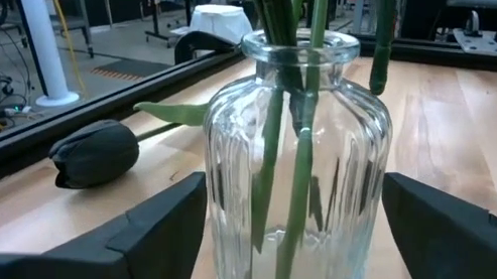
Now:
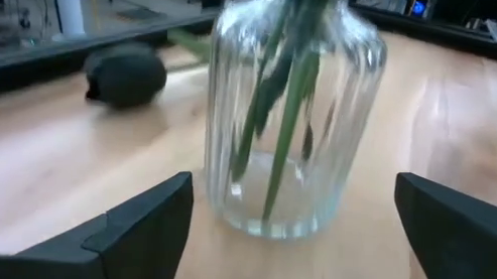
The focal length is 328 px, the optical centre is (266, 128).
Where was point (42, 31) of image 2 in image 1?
[26, 96]
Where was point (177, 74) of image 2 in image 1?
[151, 138]
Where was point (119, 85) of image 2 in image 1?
[89, 164]
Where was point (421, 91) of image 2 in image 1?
[399, 114]
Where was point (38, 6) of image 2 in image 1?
[20, 72]
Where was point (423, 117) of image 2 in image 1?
[404, 143]
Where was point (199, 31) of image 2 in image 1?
[172, 87]
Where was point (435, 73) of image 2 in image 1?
[410, 92]
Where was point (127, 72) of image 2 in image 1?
[96, 149]
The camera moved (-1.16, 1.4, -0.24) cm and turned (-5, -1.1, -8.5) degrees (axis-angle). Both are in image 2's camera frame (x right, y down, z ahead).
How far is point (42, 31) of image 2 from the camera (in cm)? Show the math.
In image 1: (26, 96)
Lens distortion: small
Without the rotation = (26, 96) rotated by (5, 1.1, 8.5) degrees = (41, 33)
Disparity in y = 33 - 31 = 2 px, too small to triangulate
Depth ~ 247.7 cm
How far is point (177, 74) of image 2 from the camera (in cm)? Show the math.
In image 1: (151, 138)
Lens distortion: small
Without the rotation = (151, 138) rotated by (5, 1.1, 8.5) degrees = (160, 93)
Disparity in y = 93 - 74 = 19 px
Pixels from centre = 93 - 128 = -35 px
Depth = (focal length * move down - pixels from centre * move ahead) / disparity = (328 * 1.4 - (-35) * (-0.24)) / 19 = (459.2 - 8.4) / 19 = 450.8 / 19 = 23.7 cm
